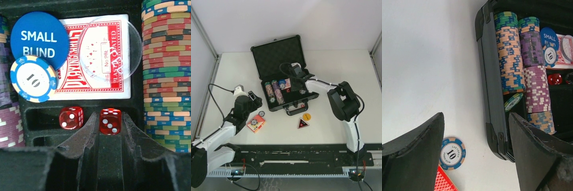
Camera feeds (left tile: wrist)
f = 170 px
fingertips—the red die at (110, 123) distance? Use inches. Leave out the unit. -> 0.4
